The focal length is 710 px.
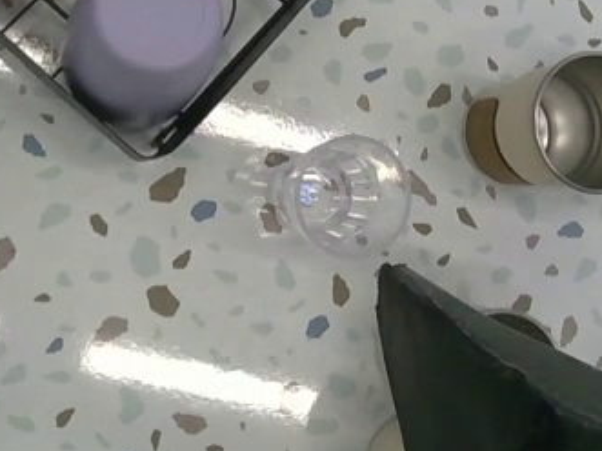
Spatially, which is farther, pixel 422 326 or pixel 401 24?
pixel 401 24

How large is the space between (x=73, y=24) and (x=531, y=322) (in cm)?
27.6

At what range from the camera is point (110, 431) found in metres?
0.408

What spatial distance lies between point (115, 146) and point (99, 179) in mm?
21

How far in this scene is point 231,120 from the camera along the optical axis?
0.419 metres

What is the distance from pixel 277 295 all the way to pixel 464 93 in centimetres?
17.8

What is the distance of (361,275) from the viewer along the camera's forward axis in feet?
1.477

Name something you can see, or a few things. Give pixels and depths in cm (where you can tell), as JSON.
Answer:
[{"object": "small lavender cup", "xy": [146, 35], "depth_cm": 27.1}, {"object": "clear glass tumbler", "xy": [341, 193]}]

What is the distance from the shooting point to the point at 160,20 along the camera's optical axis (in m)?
0.272

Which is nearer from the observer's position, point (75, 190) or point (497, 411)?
point (497, 411)

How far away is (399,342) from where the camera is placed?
0.134 meters

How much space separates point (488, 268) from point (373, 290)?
8.1 cm

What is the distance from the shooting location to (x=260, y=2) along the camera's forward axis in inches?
16.51

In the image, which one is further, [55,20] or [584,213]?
[584,213]

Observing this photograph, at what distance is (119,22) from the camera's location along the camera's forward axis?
26.7 cm

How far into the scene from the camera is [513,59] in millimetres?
476

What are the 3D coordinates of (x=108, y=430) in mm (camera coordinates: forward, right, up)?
(407, -111, -117)

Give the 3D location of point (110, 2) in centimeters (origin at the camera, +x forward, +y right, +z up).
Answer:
(26.6, -7.5, 8.7)
